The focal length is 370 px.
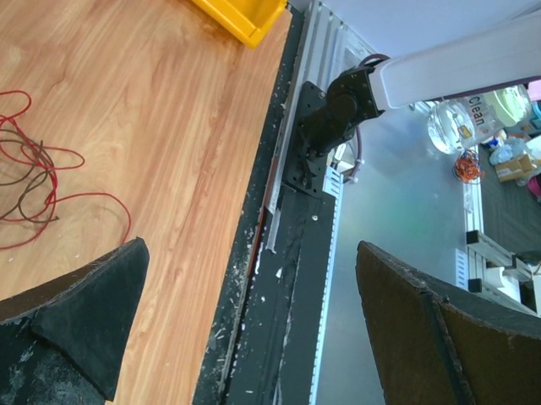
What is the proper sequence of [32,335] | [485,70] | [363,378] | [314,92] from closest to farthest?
[32,335]
[485,70]
[363,378]
[314,92]

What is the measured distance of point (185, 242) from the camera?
1.364 feet

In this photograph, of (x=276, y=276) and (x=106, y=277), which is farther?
(x=276, y=276)

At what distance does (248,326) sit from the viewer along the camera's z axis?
1.424 ft

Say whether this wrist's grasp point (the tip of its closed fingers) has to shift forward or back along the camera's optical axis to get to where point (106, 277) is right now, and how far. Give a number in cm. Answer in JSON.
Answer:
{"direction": "back", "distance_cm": 4.4}

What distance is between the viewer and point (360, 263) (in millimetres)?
145

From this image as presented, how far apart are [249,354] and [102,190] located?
0.249 metres

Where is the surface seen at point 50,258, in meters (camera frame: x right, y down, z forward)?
(-0.205, 0.052, 0.328)

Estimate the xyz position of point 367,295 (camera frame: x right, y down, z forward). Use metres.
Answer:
(0.035, 0.034, 0.136)

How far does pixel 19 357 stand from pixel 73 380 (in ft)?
0.081

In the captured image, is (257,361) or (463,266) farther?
(463,266)

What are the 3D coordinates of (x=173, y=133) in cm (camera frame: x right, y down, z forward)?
(-11.9, -8.4, 44.3)

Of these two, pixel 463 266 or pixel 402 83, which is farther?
pixel 463 266

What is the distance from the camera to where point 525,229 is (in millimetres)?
3201

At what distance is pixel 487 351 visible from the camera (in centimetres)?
6.9

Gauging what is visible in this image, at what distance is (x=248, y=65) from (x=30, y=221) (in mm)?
374

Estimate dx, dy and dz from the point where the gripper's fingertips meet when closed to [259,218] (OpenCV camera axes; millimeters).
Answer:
(-8, 3, 349)

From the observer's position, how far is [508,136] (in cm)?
335.2

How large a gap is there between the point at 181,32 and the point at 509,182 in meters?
3.541

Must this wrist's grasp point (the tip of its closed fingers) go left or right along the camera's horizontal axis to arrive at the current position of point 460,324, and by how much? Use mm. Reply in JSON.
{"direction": "right", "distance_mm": 48}

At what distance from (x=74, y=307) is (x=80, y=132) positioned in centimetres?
34.3

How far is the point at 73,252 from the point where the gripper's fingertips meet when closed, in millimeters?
266

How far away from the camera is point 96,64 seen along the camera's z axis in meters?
0.405

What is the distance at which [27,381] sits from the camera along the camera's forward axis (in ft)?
0.221

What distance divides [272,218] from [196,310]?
16.4 centimetres

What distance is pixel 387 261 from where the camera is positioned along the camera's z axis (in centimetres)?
12.0

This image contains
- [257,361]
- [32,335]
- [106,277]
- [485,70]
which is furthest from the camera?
[257,361]
